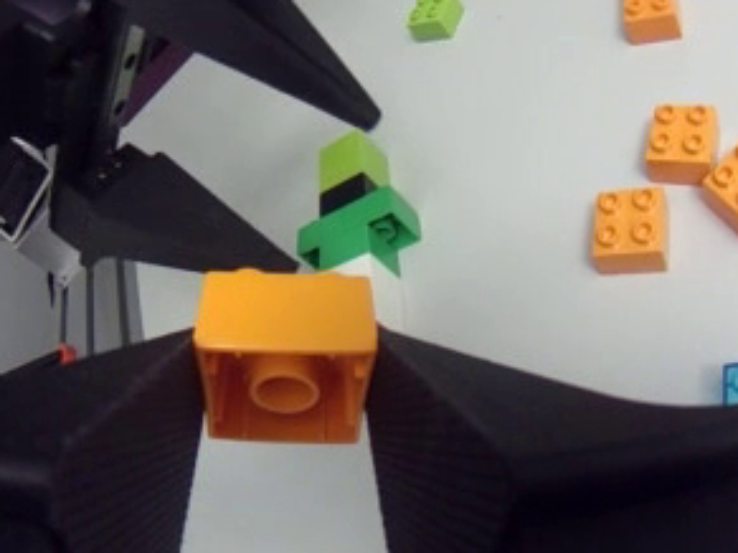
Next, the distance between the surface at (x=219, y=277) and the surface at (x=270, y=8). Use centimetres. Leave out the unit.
10
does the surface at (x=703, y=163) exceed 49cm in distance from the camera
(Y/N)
N
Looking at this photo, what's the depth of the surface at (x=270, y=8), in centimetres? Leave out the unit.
16
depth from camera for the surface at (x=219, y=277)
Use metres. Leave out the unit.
0.10
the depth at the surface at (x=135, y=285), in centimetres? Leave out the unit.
48
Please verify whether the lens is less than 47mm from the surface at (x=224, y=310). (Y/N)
N
